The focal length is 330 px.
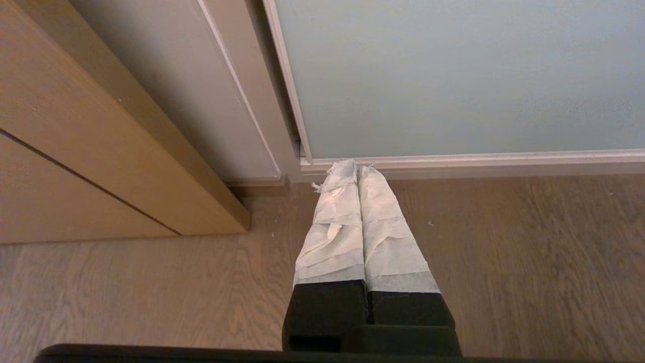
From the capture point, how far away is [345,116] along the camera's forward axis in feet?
1.841

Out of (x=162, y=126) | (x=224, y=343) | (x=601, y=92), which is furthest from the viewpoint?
(x=224, y=343)

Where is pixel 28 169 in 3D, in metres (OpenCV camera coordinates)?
(-0.386, -0.020, 0.427)

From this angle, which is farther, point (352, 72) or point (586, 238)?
point (586, 238)

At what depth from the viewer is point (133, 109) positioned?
0.332m

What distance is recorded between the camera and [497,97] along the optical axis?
514 millimetres

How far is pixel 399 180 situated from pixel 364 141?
156 millimetres

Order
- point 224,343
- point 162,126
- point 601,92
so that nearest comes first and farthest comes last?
point 162,126 → point 601,92 → point 224,343

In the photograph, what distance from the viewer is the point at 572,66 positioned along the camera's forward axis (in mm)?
456

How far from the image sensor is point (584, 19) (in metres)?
0.386

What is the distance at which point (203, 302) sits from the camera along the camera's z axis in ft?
2.225

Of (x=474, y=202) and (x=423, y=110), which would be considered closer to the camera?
(x=423, y=110)

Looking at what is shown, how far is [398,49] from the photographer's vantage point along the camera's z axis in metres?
0.426

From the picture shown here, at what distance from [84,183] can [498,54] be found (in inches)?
23.67

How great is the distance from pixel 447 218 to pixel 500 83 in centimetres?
30.7

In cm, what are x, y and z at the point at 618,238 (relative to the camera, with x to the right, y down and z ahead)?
(59.9, 10.8, 65.9)

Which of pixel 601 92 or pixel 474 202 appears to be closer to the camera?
pixel 601 92

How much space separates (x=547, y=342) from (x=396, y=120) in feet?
1.608

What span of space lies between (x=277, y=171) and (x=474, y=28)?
1.445 ft

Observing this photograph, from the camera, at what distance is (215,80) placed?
438mm

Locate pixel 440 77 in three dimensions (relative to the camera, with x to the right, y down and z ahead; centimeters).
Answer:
(17.0, -15.6, 47.4)

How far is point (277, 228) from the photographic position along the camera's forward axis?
2.382ft

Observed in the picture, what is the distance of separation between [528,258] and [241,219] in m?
0.582
